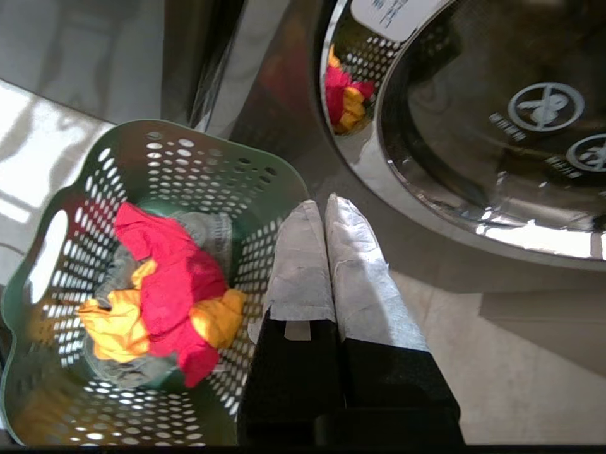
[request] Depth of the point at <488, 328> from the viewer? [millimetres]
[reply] 973 millimetres or so.
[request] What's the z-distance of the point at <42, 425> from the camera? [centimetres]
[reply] 43.1 centimetres.
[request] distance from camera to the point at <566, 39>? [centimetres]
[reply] Roughly 29.3 centimetres.
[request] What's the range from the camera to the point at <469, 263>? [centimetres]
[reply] That's 73.0 centimetres.
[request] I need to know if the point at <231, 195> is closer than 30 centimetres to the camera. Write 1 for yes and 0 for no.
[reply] 0
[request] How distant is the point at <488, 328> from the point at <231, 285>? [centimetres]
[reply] Close to 62.1 centimetres.
